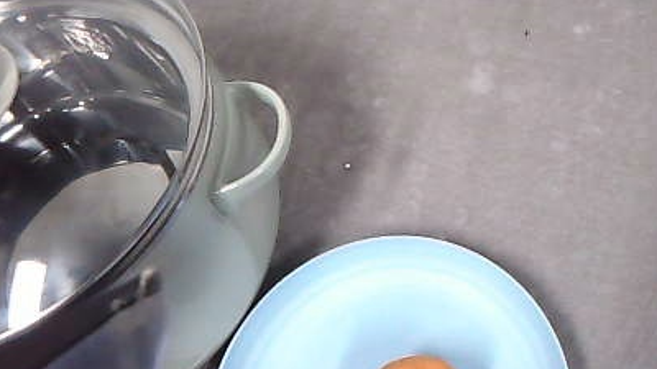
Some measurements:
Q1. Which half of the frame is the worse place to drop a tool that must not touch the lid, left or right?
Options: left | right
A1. left

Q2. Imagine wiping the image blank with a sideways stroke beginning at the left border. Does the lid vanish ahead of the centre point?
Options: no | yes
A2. yes

